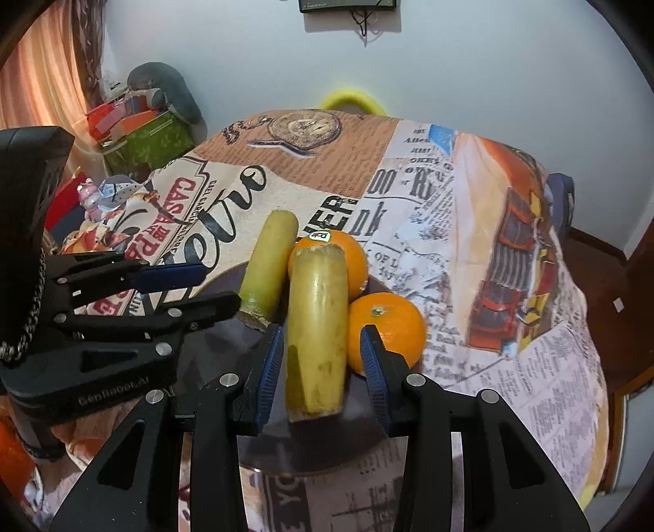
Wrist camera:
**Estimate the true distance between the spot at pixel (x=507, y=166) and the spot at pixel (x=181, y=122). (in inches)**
Around 62.7 inches.

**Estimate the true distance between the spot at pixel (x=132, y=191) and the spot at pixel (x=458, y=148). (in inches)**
Around 29.8 inches.

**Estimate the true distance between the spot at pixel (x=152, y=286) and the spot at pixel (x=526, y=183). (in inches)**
Around 18.6 inches.

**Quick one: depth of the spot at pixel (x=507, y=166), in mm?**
Roughly 283 millimetres.

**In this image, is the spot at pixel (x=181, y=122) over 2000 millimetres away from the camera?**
No.

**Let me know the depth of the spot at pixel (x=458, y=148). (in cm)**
Around 31.7 centimetres.

